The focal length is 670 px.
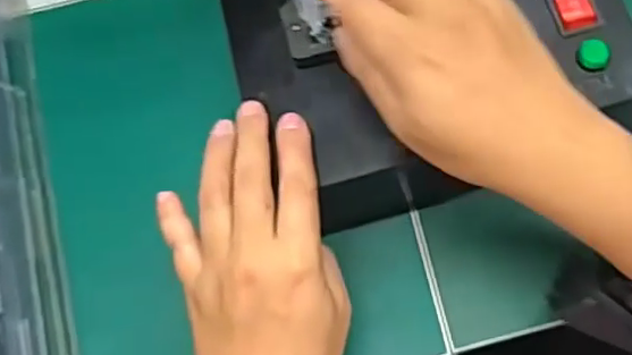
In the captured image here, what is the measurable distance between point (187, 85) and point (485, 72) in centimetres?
35.1

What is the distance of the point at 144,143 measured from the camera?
55.2cm

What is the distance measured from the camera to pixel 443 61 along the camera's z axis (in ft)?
0.835

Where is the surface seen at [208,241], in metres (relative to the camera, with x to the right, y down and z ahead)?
(-0.049, 0.030, 0.332)

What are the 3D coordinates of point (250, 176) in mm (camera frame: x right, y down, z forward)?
(-30, -1, 331)

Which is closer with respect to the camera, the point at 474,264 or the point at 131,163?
the point at 474,264

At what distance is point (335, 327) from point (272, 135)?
0.100 metres

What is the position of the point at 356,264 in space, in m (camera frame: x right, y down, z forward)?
(0.026, 0.053, 0.414)

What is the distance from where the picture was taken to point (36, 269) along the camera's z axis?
41.1 cm

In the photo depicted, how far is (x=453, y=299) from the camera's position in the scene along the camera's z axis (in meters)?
0.382

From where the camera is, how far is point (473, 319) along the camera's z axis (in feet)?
1.233

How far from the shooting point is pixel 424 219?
0.397 meters

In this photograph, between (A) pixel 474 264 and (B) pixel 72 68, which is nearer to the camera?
(A) pixel 474 264

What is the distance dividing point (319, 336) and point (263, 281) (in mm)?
37

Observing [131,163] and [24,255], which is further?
[131,163]

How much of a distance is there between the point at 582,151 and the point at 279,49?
17.9 cm

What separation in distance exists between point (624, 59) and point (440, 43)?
13.9 cm

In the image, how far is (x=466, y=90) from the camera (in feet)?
0.833

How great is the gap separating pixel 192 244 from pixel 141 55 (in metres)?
0.248

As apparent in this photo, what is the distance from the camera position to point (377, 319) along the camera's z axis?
0.407 m

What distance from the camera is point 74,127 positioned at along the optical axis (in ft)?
1.727
